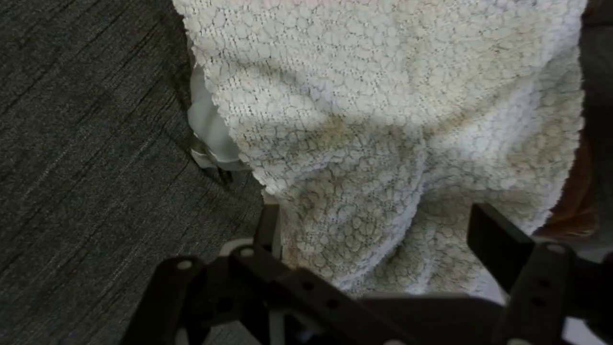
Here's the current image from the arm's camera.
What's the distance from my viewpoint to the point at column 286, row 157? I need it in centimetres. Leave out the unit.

29.5

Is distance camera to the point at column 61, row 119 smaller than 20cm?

no

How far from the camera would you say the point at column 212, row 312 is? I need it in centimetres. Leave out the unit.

11.3

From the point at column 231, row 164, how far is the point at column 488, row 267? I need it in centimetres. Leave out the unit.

25.7

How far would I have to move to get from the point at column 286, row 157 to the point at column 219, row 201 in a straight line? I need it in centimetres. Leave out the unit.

10.4

